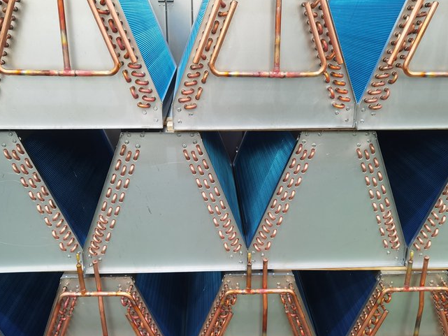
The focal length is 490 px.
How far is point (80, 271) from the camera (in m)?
1.64
